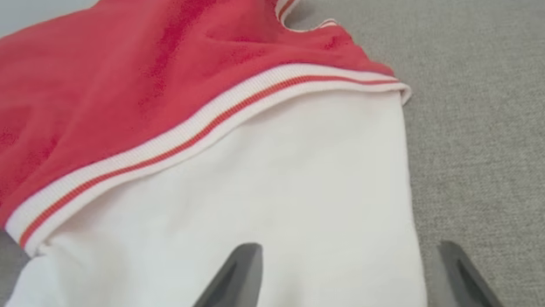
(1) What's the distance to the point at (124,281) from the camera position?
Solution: 13.8 centimetres
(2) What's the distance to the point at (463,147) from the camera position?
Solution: 14.0 centimetres
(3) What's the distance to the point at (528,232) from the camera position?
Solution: 11.1 centimetres
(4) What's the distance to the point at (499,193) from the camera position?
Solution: 12.2 centimetres
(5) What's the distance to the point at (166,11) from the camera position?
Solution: 19.7 centimetres
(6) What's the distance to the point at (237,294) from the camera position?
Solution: 8.8 centimetres
